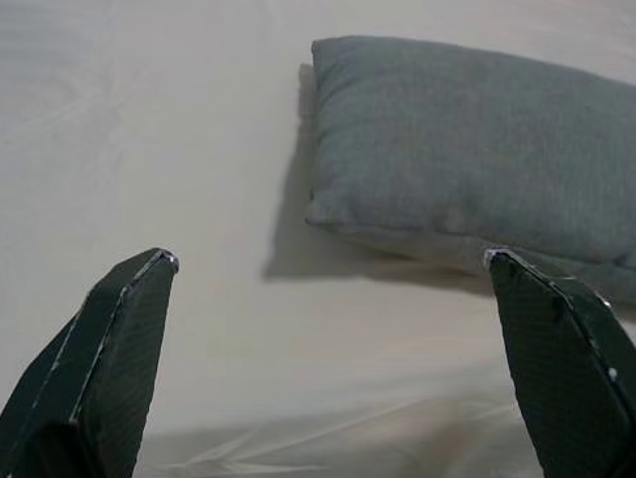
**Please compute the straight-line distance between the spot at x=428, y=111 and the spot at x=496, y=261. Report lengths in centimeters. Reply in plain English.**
Straight-line distance, the spot at x=428, y=111 to the spot at x=496, y=261: 28.8 centimeters.

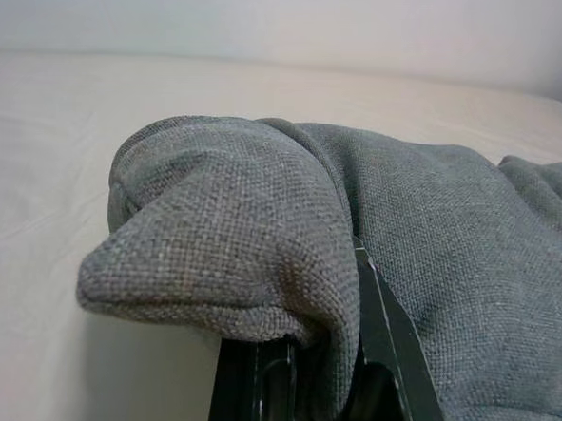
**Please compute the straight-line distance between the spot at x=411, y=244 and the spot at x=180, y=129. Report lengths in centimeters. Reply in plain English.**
Straight-line distance, the spot at x=411, y=244 to the spot at x=180, y=129: 6.1 centimeters.

